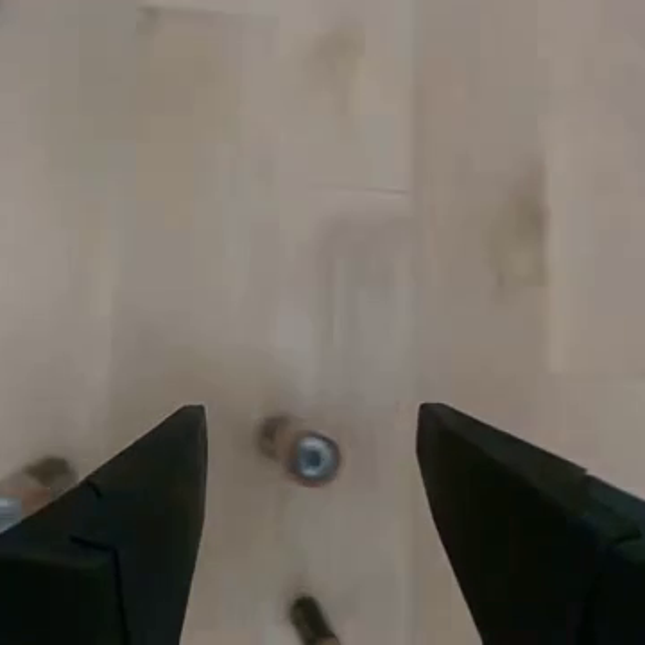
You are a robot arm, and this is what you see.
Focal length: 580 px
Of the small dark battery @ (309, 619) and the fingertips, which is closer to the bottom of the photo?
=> The small dark battery @ (309, 619).
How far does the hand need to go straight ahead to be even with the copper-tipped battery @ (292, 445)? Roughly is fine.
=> About 6 cm.
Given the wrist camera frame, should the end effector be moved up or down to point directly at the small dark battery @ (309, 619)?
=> Down.
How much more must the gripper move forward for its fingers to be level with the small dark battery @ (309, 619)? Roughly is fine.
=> About 4 cm.
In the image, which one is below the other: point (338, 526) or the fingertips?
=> Point (338, 526).
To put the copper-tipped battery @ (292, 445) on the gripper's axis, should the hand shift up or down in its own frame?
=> Down.
